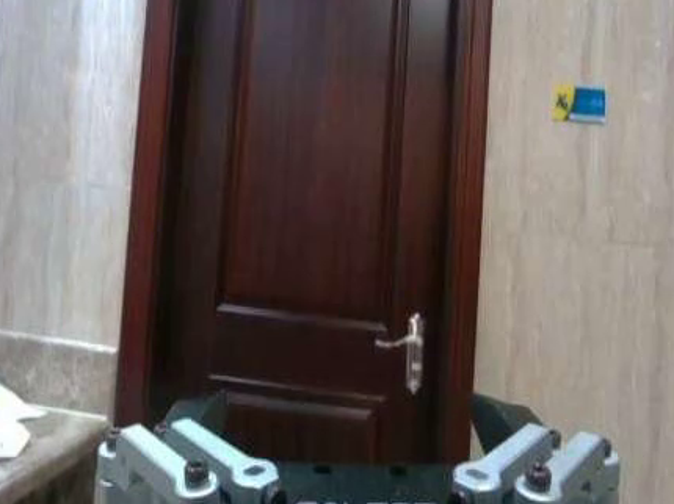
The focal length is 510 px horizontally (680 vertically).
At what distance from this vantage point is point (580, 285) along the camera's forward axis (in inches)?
44.19

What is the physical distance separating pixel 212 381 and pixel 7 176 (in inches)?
22.99

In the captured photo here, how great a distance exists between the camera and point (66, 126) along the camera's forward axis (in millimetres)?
1148

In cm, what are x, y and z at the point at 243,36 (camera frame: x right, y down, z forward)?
(-23.2, -40.2, 125.6)

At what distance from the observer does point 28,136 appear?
1144mm

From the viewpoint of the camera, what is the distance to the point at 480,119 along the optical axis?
3.696 ft

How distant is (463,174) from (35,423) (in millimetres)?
964

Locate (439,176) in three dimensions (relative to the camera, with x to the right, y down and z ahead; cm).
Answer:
(24.2, -13.6, 121.6)

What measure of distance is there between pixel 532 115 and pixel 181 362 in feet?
3.002

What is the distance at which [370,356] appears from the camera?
120.3cm

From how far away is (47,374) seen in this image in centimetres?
109.6

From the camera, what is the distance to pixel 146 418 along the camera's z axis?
1.110 metres

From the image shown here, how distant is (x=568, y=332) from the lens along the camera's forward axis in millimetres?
1116

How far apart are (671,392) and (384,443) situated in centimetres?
61.5

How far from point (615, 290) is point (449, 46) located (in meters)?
0.555

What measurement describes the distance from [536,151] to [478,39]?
8.88 inches

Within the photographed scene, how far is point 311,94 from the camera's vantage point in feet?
4.091

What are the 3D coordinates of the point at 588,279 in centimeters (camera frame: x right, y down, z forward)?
(54.5, 4.4, 112.3)
